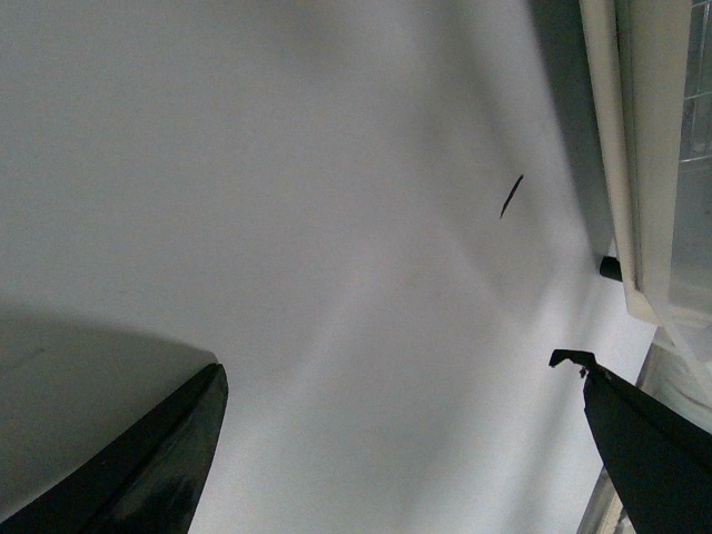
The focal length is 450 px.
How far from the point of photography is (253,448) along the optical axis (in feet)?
0.37

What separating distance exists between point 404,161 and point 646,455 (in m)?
0.09

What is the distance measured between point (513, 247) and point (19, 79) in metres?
0.18

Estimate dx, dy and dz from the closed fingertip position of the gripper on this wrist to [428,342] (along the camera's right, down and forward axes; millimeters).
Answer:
(18, 4, 63)

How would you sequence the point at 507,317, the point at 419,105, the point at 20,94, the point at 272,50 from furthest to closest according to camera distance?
1. the point at 507,317
2. the point at 419,105
3. the point at 272,50
4. the point at 20,94

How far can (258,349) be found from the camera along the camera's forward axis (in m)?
0.10

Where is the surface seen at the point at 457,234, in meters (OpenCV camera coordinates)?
(0.036, -0.014, 0.158)

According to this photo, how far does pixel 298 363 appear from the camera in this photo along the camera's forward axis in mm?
116

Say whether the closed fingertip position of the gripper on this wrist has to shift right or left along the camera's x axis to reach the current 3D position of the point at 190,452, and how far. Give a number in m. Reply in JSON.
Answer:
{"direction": "left", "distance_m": 0.040}

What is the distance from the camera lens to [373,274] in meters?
0.13

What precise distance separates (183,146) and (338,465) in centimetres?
10.9

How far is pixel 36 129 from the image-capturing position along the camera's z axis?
64 mm

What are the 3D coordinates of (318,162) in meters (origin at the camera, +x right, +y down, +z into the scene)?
(-0.009, -0.026, 0.103)

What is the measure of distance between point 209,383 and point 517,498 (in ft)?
1.07

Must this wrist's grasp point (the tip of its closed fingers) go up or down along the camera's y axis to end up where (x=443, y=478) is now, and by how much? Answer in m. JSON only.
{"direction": "down", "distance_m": 0.077}

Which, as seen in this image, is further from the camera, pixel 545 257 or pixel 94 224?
pixel 545 257

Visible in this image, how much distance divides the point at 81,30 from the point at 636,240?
0.25 metres

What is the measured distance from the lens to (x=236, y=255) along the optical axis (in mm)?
94

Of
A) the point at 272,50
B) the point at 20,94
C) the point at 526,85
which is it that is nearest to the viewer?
the point at 20,94

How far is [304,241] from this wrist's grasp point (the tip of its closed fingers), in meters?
0.04

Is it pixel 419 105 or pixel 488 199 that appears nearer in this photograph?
pixel 419 105

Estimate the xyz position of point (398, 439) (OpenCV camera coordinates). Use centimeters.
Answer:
(1.6, 6.3, 16.8)

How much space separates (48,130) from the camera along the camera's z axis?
65mm

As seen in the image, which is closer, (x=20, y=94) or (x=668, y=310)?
(x=20, y=94)

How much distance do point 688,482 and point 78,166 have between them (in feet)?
0.36

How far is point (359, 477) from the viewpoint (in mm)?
155

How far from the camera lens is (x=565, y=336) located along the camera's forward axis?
1.016 ft
